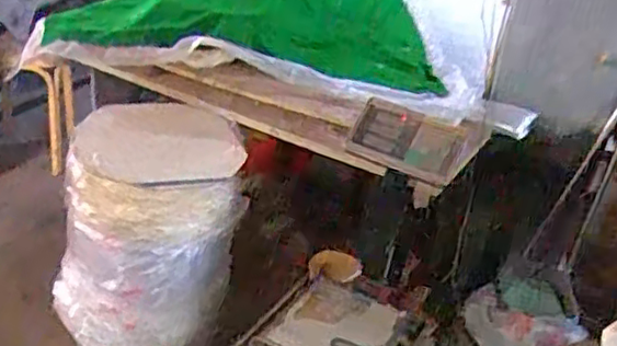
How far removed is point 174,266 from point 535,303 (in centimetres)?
115.5

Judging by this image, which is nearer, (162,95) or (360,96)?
(360,96)

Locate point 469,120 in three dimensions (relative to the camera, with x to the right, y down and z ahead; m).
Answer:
(0.450, -0.146, 1.989)

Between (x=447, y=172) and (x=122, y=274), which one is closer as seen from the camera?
(x=447, y=172)

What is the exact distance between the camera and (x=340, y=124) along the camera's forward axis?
74.18 inches

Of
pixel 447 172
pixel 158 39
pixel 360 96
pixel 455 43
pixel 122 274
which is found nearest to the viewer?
pixel 447 172

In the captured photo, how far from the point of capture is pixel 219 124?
2.00 metres

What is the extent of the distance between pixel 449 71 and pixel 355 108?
19.06 inches

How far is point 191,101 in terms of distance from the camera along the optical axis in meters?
2.06

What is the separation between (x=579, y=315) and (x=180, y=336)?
118.0 centimetres

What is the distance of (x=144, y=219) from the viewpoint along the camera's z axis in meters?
1.67

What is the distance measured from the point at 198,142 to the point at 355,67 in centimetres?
94.0

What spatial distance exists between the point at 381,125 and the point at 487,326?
877 mm

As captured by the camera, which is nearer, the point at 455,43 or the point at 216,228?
the point at 216,228

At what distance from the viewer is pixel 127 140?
188.7cm

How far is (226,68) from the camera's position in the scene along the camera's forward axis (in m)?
2.02

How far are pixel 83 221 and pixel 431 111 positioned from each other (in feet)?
3.25

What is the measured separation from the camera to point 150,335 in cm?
178.5

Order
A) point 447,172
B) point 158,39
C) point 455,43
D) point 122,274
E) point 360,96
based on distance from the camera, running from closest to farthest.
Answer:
point 447,172 < point 122,274 < point 360,96 < point 158,39 < point 455,43

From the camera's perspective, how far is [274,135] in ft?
6.33

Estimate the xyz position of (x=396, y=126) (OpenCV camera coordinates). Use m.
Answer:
(0.217, -0.116, 1.752)

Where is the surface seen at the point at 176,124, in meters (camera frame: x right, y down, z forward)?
(-0.376, -0.139, 1.971)

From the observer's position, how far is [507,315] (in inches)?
88.14
